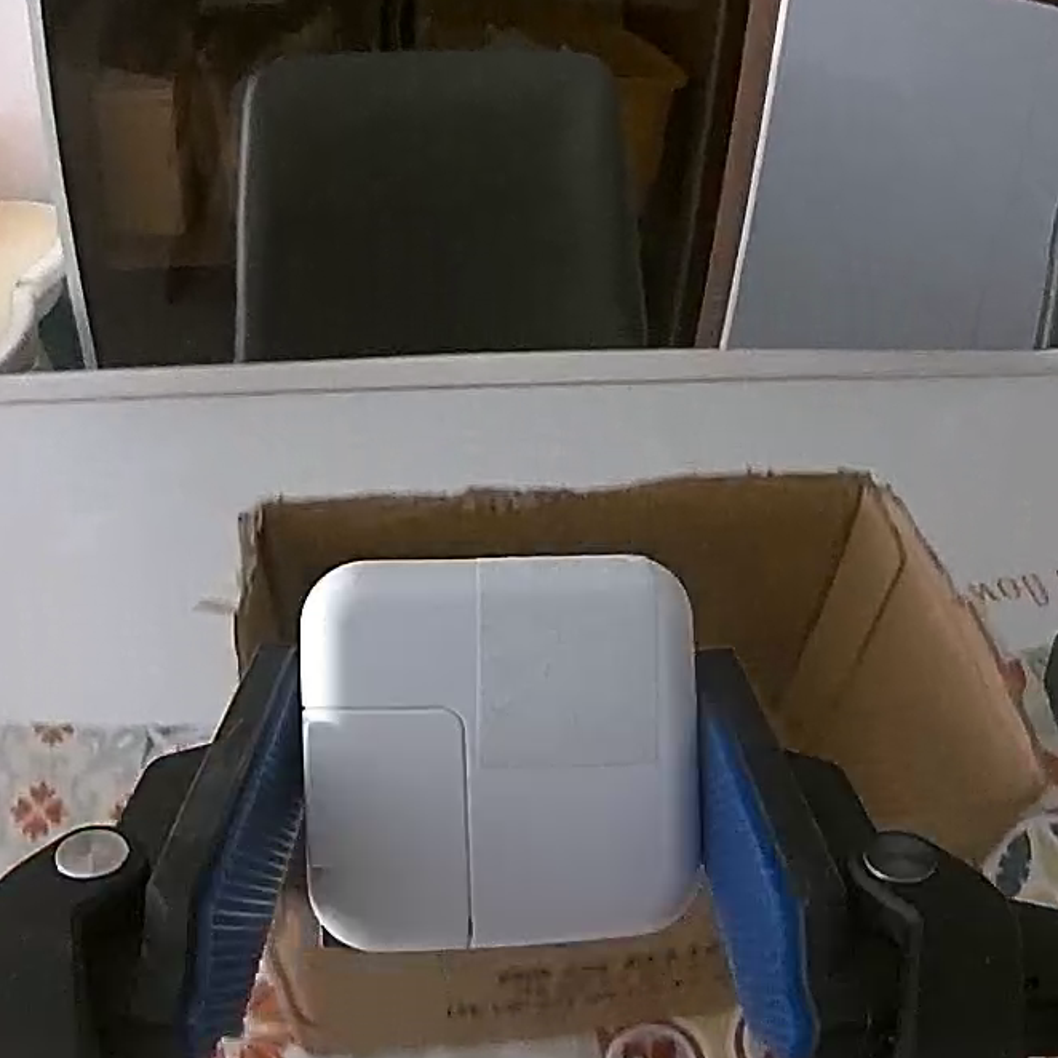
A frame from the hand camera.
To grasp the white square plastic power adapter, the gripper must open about 41 millimetres.
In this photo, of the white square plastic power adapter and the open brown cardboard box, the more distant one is the open brown cardboard box.
